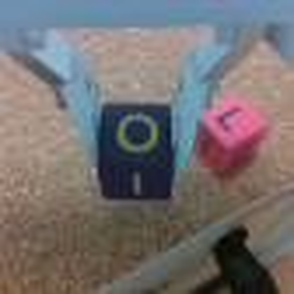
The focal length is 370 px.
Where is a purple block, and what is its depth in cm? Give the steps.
Location: (138, 152)
Edges: (99, 150), (169, 150)
Size in the image = 169 - 99 = 70 px
True size ≈ 3.3 cm
Depth = focal length × true size / size in the image = 370 × 3.3 / 70 = 17.4 cm
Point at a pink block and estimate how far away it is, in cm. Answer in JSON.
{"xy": [225, 131], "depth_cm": 22.5}
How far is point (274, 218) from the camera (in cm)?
32.1
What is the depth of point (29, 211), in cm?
22.8
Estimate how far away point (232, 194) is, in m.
0.240
